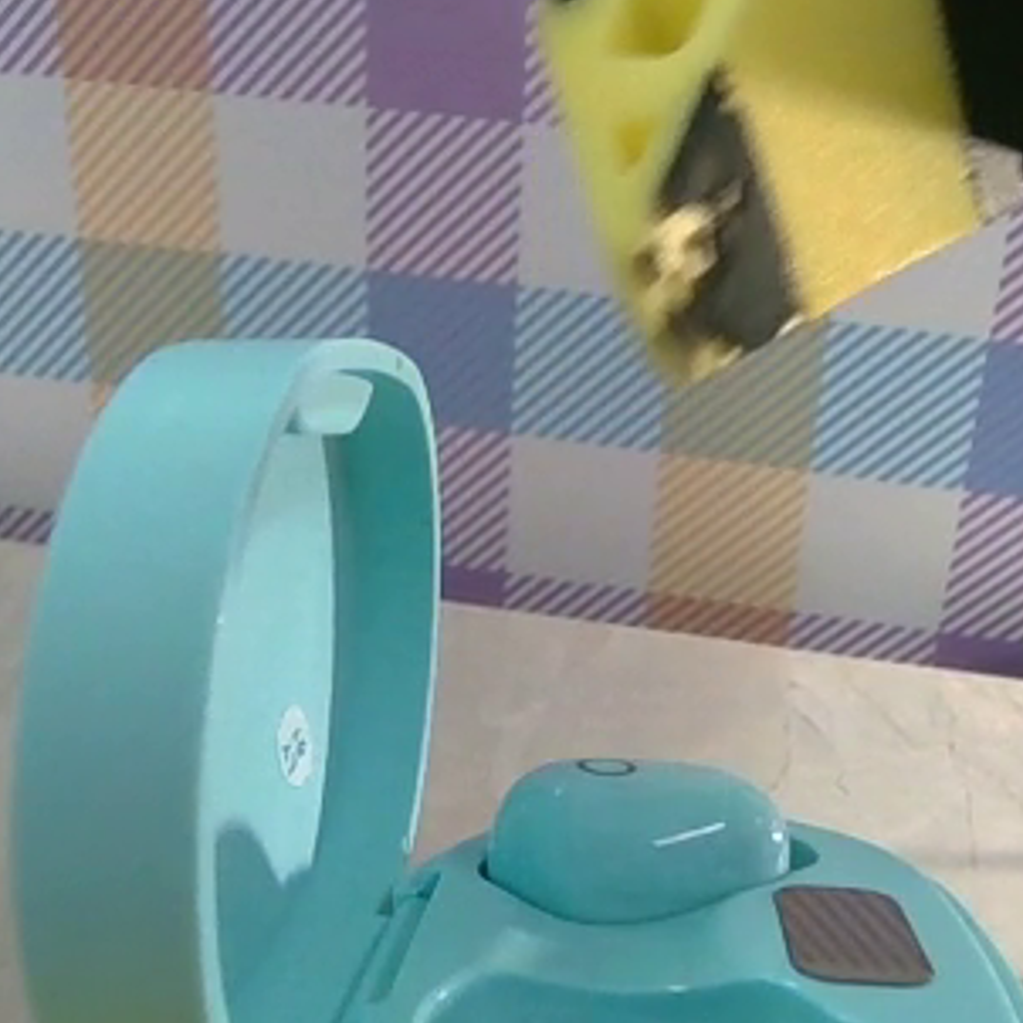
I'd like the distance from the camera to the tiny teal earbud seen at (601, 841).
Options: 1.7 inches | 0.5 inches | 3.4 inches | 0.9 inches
3.4 inches
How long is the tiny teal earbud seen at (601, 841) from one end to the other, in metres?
0.020 metres
